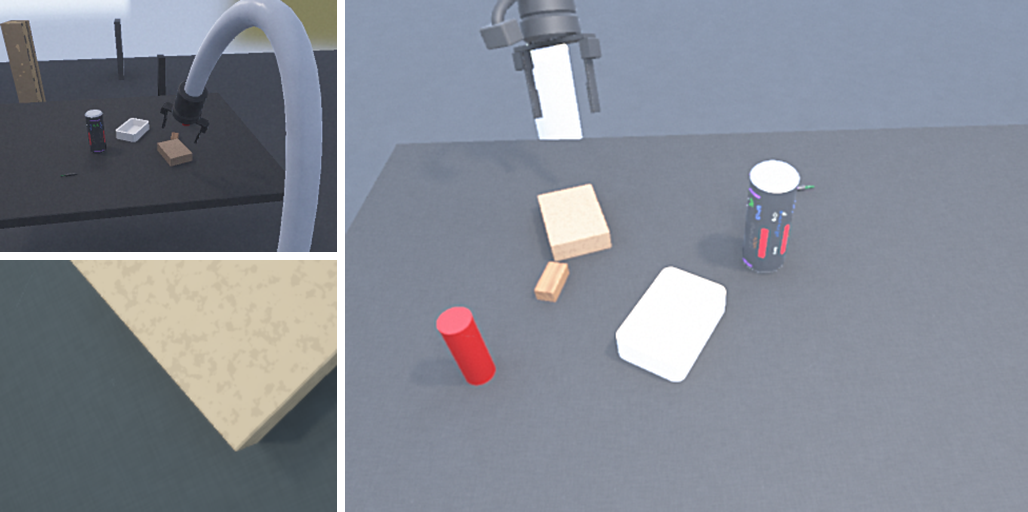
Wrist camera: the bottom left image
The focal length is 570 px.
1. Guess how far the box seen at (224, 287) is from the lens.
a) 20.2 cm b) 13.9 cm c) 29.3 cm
a)
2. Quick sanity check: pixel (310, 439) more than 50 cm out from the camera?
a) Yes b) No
b)
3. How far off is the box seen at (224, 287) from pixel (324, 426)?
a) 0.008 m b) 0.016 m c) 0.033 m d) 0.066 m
d)
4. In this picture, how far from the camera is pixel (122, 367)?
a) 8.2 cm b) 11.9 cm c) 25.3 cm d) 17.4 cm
c)
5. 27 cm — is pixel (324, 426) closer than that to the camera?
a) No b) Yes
b)
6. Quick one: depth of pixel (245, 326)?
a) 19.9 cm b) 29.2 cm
a)
